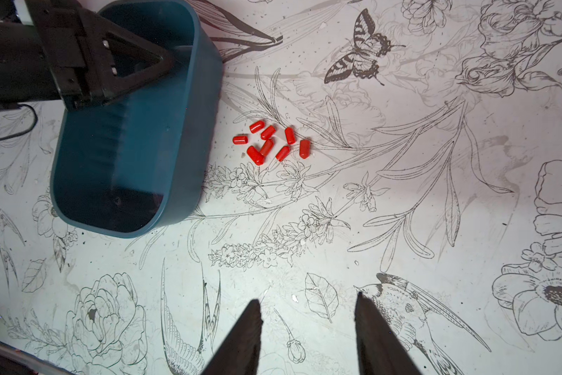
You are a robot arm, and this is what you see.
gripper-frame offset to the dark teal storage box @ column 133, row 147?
left 24.6 centimeters, then down 2.5 centimeters, then forward 24.8 centimeters

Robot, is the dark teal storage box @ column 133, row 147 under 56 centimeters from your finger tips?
yes

